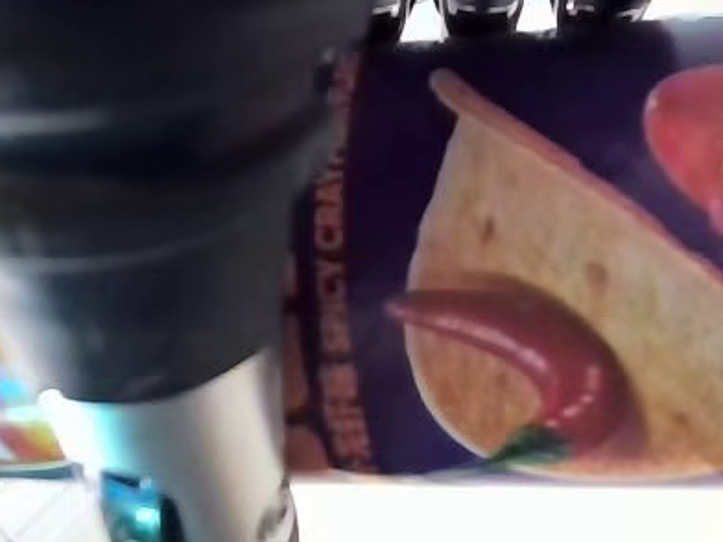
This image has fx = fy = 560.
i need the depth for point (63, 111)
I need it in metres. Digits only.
0.046
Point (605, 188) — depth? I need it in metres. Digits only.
0.073
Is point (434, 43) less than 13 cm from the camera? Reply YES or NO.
YES
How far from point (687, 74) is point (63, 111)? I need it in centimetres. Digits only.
7.5
